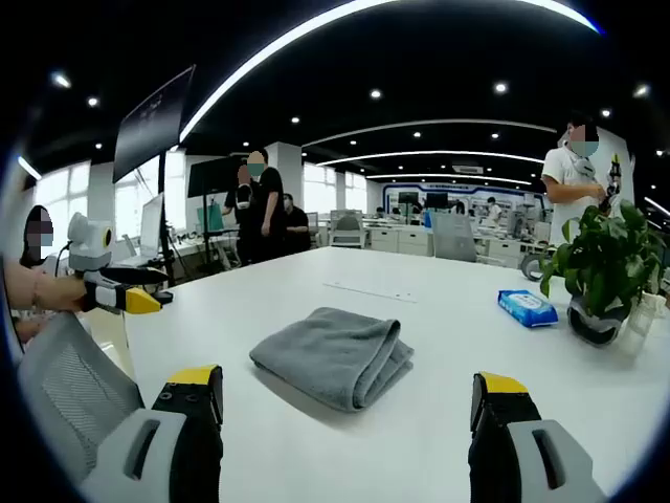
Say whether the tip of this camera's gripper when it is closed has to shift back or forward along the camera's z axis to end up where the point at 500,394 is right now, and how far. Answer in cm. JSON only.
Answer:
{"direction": "back", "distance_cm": 6.0}

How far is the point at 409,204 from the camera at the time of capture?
5.293 m

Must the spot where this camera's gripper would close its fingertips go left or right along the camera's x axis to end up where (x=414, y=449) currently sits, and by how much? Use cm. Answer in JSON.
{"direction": "right", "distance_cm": 5.9}

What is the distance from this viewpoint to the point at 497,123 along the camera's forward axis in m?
2.468

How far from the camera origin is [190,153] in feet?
10.385

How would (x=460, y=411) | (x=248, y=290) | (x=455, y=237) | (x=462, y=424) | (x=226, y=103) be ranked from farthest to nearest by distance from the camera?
(x=226, y=103) > (x=455, y=237) > (x=248, y=290) > (x=460, y=411) > (x=462, y=424)

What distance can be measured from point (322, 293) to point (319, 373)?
0.358 meters

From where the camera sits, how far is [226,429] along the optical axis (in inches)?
6.68

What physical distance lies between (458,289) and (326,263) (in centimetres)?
55.1

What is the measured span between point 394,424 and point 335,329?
0.598 ft

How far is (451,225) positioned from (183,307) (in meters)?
1.767

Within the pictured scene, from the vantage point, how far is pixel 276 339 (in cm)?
32.0

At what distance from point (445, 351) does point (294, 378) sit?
242 mm

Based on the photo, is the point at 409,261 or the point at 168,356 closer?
the point at 168,356

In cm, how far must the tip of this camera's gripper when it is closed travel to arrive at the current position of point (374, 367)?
15.1

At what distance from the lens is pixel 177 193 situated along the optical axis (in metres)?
3.115

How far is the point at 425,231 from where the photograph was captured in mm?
2676

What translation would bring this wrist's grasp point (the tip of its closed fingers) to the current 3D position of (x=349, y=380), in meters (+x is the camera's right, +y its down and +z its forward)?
(-0.005, 0.073, 0.100)

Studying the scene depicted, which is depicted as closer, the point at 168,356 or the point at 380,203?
the point at 168,356

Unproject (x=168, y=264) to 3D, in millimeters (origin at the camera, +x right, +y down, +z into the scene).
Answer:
(-767, -12, 745)

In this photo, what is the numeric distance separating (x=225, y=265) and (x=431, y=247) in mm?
2424

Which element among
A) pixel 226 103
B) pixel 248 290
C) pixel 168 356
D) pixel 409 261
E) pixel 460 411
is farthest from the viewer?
pixel 226 103

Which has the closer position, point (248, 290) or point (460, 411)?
point (460, 411)

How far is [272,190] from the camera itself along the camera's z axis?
1.915 meters

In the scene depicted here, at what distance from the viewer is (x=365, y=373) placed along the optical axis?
0.246 meters

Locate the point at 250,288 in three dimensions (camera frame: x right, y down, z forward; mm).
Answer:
(-283, 66, 633)

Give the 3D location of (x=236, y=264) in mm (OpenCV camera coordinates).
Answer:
(-1192, -29, 2256)
